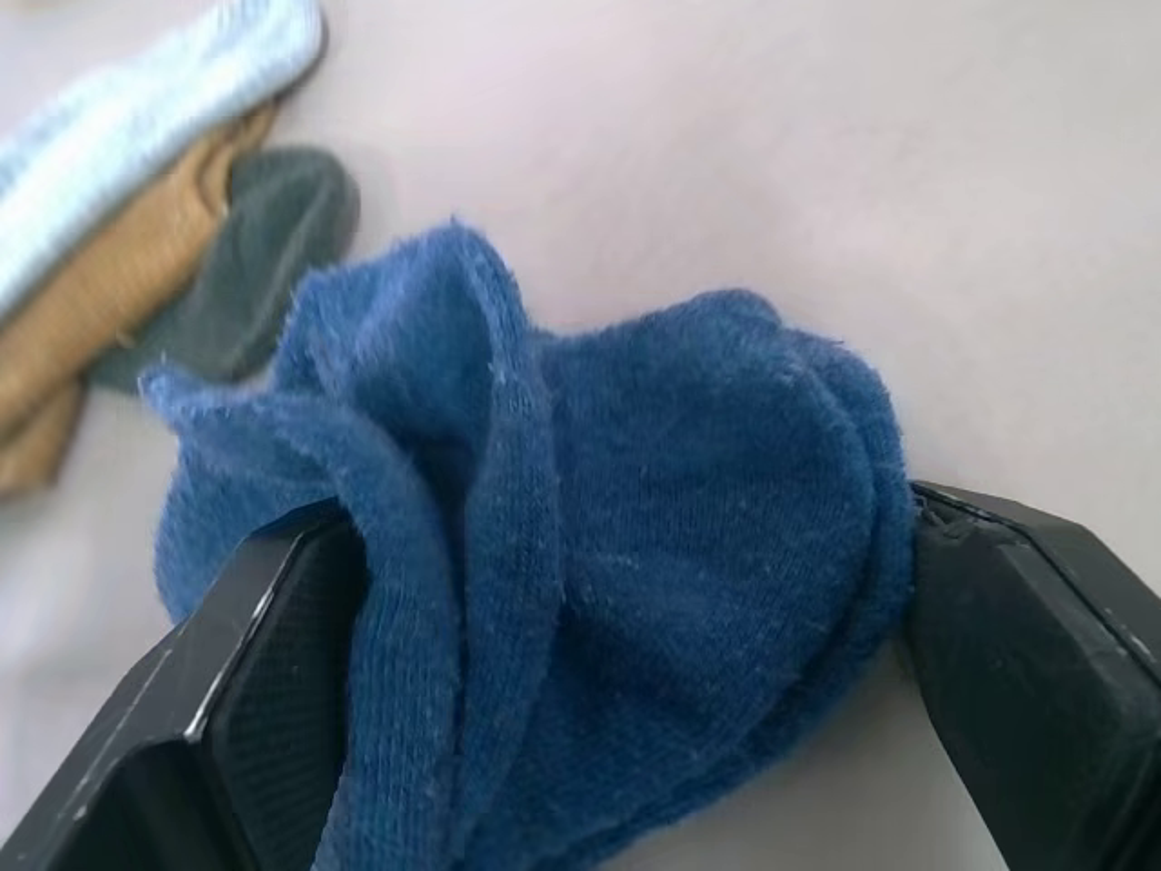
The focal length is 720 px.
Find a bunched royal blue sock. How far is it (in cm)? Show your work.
Location: (599, 547)
Edge pixels: (385, 252), (700, 806)
Apparent size = √((700 - 385)² + (806 - 252)²) = 637 px
Physical size ≈ 8.5 cm
Distance = focal length · physical size / apparent size = 720 · 8.5 / 637 = 9.6 cm
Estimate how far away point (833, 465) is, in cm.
8.5
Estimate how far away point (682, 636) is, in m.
0.083
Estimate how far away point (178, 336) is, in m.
0.190
